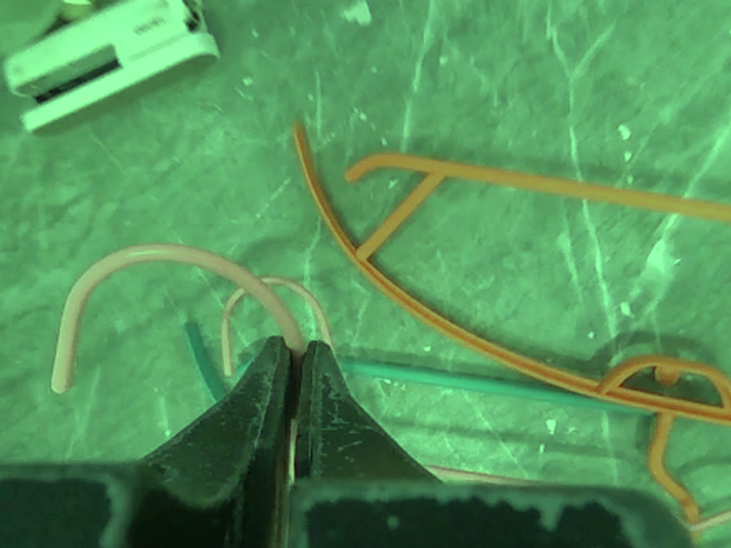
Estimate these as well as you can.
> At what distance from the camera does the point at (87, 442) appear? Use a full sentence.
The range from the camera to the point at (87, 442) is 364 millimetres.
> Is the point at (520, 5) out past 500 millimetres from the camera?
no
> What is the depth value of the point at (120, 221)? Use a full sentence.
The point at (120, 221) lies at roughly 342 millimetres from the camera.
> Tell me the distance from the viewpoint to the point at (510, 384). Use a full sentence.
In camera coordinates, the point at (510, 384) has a depth of 327 millimetres.
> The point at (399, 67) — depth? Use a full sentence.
In this image, the depth of the point at (399, 67) is roughly 313 millimetres.
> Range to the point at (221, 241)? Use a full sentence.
Looking through the camera, the point at (221, 241) is about 336 millimetres away.
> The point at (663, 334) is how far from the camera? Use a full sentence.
The range from the camera to the point at (663, 334) is 316 millimetres.
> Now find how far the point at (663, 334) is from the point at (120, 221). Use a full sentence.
The distance from the point at (120, 221) to the point at (663, 334) is 280 millimetres.
